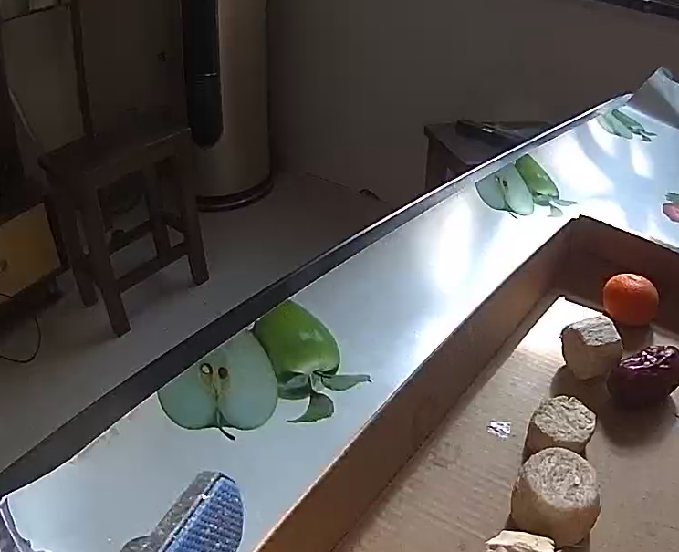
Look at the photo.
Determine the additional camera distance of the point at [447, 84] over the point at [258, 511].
roughly 1.348 m
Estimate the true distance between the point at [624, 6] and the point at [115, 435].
roughly 1.377 m
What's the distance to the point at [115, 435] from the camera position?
roughly 0.219 m
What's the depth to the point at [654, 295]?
roughly 0.278 m
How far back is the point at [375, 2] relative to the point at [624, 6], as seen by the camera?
roughly 0.482 m
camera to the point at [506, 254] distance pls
roughly 0.351 m
